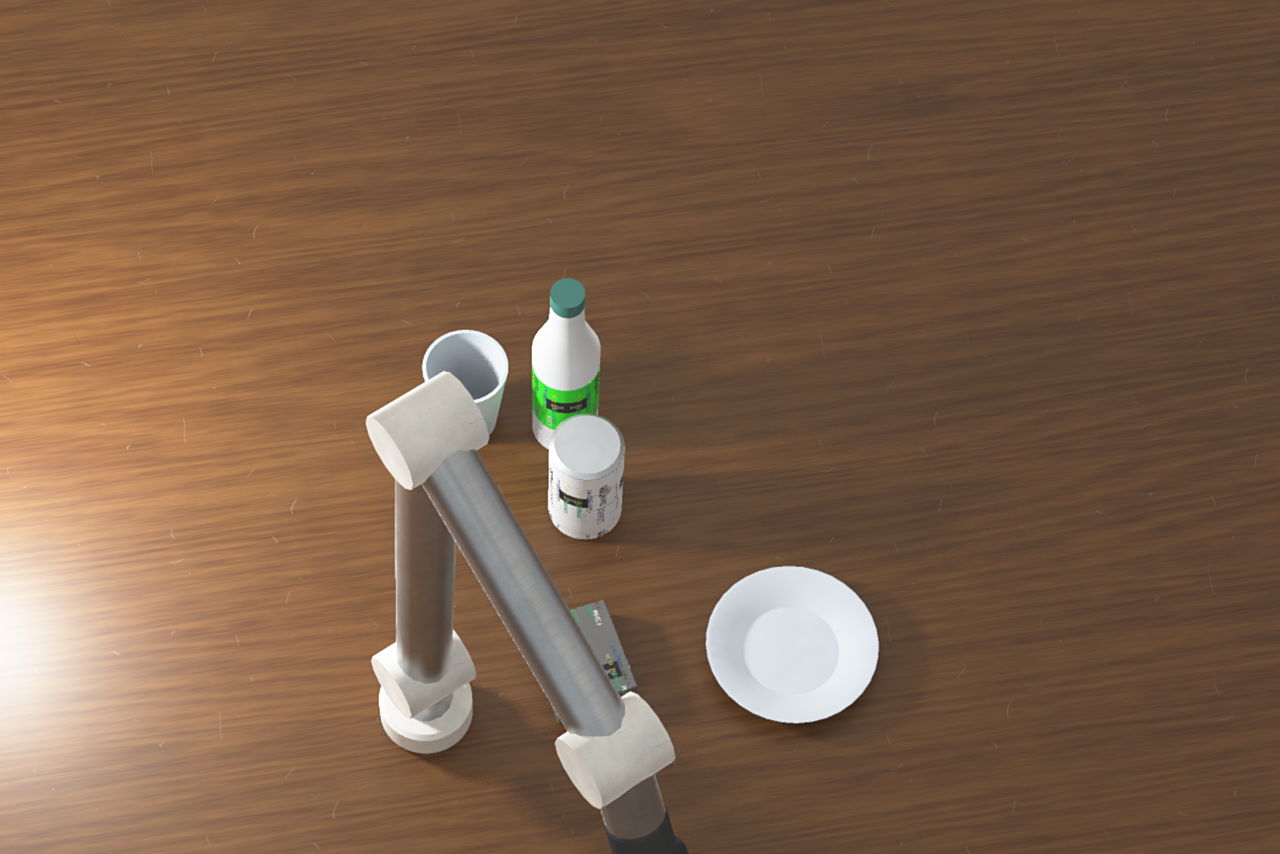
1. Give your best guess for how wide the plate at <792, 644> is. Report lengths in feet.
0.5 ft
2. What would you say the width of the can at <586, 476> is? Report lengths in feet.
0.2 ft
